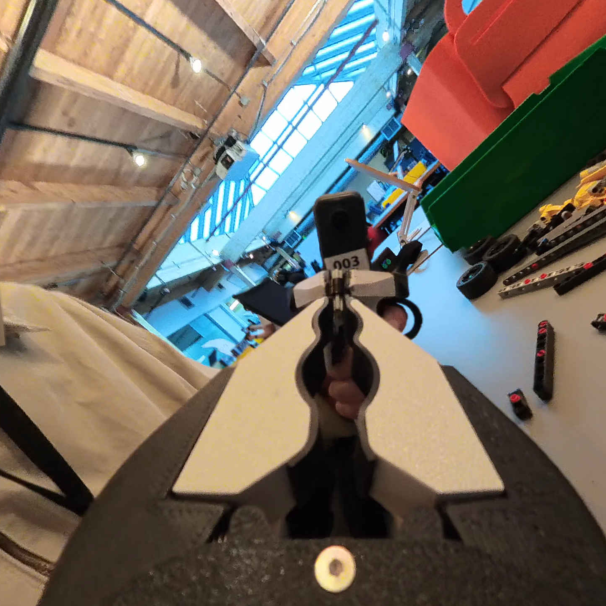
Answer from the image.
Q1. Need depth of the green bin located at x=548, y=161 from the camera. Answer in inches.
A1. Around 16.7 in.

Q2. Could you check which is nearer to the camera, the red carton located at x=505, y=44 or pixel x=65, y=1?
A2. The red carton located at x=505, y=44 sits closer.

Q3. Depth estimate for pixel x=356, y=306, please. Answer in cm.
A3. Pixel x=356, y=306 sits about 12.5 cm away.

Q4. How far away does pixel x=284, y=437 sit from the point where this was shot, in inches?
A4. Somewhere near 2.9 in.

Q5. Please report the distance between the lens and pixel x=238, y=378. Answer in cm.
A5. It's about 9.2 cm away.

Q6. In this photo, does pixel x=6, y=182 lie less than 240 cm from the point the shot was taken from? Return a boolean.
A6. False

